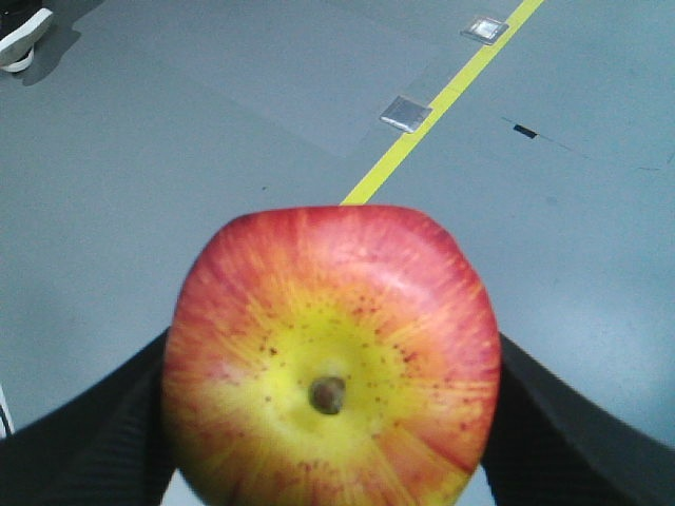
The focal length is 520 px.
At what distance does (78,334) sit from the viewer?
1280 mm

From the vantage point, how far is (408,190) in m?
1.409

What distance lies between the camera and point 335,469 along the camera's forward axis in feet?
0.298

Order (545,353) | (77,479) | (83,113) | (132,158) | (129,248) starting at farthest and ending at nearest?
(83,113), (132,158), (129,248), (545,353), (77,479)

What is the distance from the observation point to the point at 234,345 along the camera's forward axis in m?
0.100

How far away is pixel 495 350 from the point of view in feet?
0.337

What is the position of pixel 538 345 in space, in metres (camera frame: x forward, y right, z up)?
(1.151, 0.445, -0.241)

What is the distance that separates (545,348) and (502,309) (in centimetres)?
12.1

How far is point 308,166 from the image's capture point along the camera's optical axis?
4.881 ft

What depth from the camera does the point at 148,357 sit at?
10.4 cm

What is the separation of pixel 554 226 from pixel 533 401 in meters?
1.317

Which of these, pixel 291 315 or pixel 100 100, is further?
pixel 100 100

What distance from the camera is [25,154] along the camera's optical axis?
1613mm

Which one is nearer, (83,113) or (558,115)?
(558,115)

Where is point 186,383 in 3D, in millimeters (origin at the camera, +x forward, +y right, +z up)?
(96, -28, -27)

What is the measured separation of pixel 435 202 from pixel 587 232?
1.232 ft

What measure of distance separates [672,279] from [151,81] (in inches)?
63.32

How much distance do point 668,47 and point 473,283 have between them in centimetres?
186.8

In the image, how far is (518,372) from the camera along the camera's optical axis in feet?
0.331

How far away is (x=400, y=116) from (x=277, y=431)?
1.528m

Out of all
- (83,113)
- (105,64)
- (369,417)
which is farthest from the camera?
(105,64)

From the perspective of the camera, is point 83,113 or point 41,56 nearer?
point 83,113

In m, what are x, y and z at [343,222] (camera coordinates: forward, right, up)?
(0.121, 0.002, 0.003)
